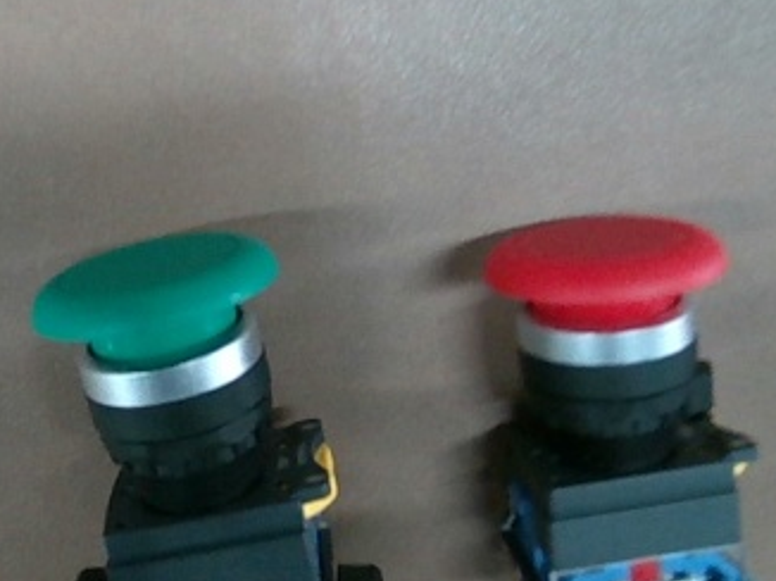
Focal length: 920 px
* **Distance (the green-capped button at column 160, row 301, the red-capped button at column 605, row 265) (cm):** 7
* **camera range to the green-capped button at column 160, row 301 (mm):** 142
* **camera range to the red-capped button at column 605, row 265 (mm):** 149
